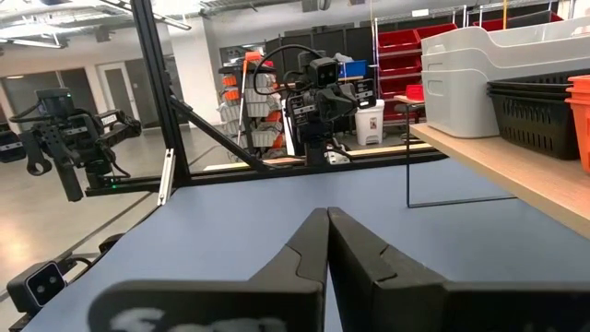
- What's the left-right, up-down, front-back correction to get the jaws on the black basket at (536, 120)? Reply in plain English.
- 204 millimetres to the right, 2 millimetres up and 167 millimetres forward in the hand's frame.
